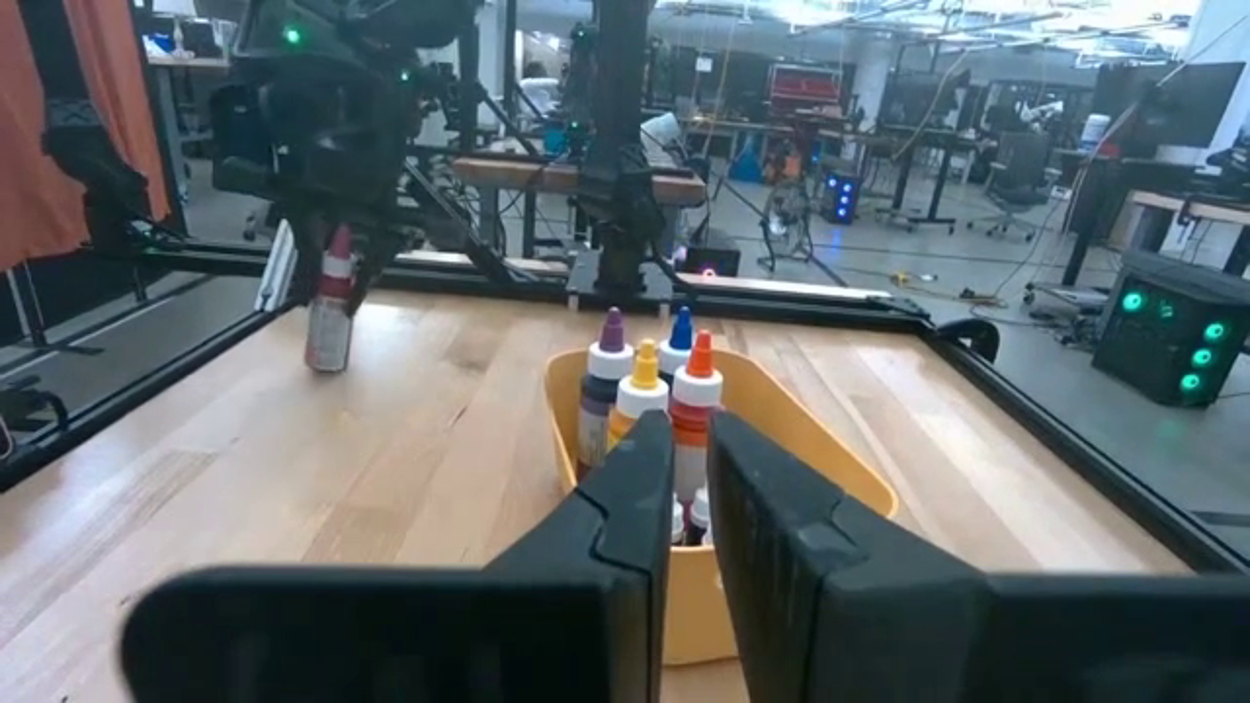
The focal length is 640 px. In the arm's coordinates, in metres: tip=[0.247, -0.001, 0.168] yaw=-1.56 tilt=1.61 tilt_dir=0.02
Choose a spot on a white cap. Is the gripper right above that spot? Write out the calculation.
White cap: at (610, 364)
Going straight down, the gripper lands: below the image
Gap right in the image ≈ -0.013 m
Gap up in the image ≈ 0.242 m
Image right, in the arm's axes = (cos(yaw), sin(yaw)) = (cos(-1.56), sin(-1.56)) = (0.011, -1.000)
Image up, in the arm's axes = (-sin(yaw), cos(yaw)) = (1.000, 0.011)
Move = gap right · image right + gap up · image up = -0.013 · (0.011, -1.000) + 0.242 · (1.000, 0.011) = (0.242, 0.016) m
New position = tip + move = (0.247, -0.001) + (0.242, 0.016) = (0.489, 0.015) m
Length of the move = √(0.242² + 0.016²) = 0.243 m
Lined up (within 0.02 m)? 0.243 ≥ 0.02, so no
